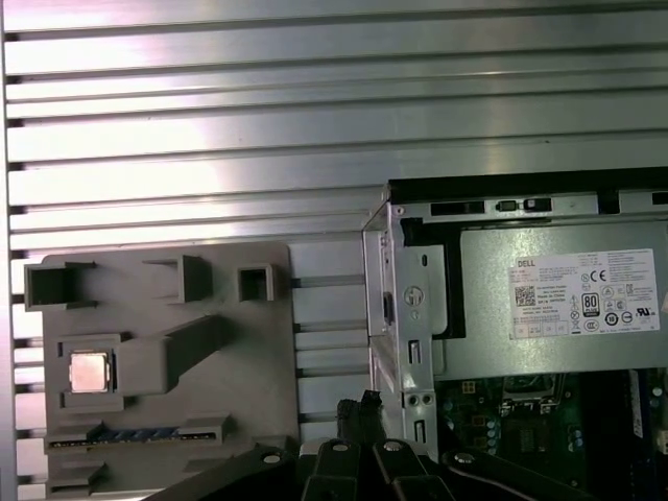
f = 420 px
Question: How far is point x=515, y=124 from where the picture was taken?
A) 69.8 centimeters
B) 239.2 centimeters
C) 37.7 centimeters
D) 129.2 centimeters
Answer: C

Question: Is it the case that point x=230, y=415 lies farther from the camera than point x=659, y=227?
A) Yes
B) No
Answer: A

Question: Depth of point x=342, y=348 from the viewer?
A) 52.0 centimeters
B) 18.6 centimeters
C) 26.2 centimeters
D) 36.9 centimeters
Answer: D

Question: What distance is point x=623, y=382 from the camera at?
A) 7.4 centimeters
B) 15.8 centimeters
C) 33.9 centimeters
Answer: C

Question: What depth does the camera see point x=581, y=220 at?
A) 10.3 centimeters
B) 21.2 centimeters
Answer: B

Question: Can you measure point x=342, y=348 to point x=230, y=415?
A) 7.5 centimeters
B) 11.5 centimeters
Answer: B

Question: Looking at this photo, what's the depth of point x=188, y=167?
A) 71.6 centimeters
B) 37.5 centimeters
Answer: B

